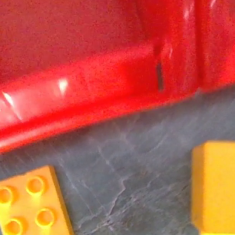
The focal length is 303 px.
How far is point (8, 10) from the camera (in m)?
0.16
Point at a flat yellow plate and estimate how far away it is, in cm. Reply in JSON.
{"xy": [33, 215], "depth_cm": 14.7}
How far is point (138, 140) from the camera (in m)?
0.16
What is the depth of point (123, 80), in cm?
12.2
